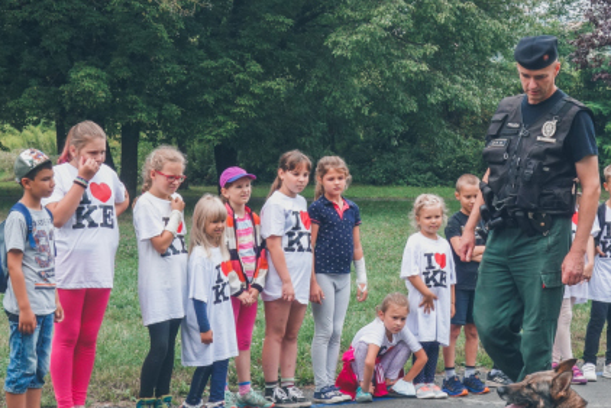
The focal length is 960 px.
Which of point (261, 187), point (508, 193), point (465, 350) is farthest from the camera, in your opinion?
point (261, 187)

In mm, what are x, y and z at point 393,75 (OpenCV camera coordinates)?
(2516, -3667, 27656)

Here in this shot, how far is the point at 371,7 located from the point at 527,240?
21944mm

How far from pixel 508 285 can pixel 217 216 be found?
232cm

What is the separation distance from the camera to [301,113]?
29258 millimetres

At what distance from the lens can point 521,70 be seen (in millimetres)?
5493

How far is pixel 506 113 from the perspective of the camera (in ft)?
18.9

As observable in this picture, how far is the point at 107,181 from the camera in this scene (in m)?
6.71

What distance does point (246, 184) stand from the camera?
24.3 feet

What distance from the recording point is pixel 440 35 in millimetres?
28690

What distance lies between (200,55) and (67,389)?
20.0m

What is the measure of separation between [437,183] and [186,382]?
41297 millimetres

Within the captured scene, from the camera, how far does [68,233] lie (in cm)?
647

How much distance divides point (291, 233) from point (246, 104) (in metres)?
18.3

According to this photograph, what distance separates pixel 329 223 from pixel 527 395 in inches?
126

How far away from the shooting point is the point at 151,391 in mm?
6664

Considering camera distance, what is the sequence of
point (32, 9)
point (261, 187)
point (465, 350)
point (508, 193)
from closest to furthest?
point (508, 193) < point (465, 350) < point (32, 9) < point (261, 187)

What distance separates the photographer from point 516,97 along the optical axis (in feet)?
19.3

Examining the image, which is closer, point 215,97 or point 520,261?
point 520,261

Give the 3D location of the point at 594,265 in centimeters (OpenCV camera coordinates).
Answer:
(259, 55, 845)

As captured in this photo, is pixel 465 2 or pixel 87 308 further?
pixel 465 2

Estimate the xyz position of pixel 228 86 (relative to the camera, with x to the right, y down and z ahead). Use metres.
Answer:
(-2.01, -3.10, 25.83)
